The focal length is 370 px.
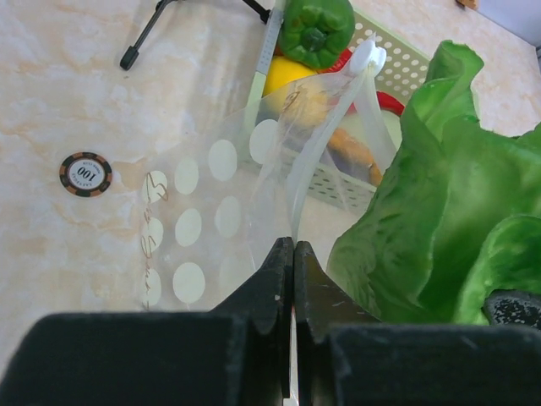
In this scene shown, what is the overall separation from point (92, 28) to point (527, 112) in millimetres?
759

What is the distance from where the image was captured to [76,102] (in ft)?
1.092

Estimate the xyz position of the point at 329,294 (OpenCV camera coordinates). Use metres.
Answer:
(0.014, 0.022, 0.088)

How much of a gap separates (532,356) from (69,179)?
34.3 cm

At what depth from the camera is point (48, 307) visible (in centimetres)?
28.7

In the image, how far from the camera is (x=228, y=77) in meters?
0.408

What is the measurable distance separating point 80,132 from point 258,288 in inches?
11.72

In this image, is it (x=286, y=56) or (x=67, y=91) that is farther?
(x=286, y=56)

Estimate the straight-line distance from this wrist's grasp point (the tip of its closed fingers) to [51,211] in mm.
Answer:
242

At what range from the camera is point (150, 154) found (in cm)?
35.0

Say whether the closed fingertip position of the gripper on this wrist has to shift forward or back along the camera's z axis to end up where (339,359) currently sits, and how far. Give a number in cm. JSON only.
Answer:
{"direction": "back", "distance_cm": 11.7}

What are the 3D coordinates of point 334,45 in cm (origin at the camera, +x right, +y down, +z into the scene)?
(6.2, -15.2, 34.9)

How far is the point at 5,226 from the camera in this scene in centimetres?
28.8

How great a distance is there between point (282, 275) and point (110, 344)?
0.235ft

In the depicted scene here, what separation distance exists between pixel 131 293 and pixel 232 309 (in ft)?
0.867

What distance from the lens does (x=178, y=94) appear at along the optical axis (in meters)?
0.378

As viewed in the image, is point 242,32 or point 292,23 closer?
point 292,23

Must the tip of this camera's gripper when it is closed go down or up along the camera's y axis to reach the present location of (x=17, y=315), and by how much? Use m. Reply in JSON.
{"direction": "down", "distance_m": 0.064}

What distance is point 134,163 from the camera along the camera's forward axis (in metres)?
0.341

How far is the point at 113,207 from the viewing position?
32.4 centimetres

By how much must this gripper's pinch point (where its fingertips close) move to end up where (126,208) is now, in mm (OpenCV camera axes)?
(-136, -15, 180)

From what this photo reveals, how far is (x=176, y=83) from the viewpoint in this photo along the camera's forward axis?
379 millimetres

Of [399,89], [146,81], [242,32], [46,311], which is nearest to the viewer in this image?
[46,311]

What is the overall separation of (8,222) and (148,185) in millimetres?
108

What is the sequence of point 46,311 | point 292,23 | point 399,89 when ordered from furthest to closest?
point 399,89, point 292,23, point 46,311

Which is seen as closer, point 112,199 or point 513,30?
point 112,199

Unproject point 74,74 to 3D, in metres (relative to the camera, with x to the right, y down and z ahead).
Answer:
(-0.176, -0.116, 0.338)
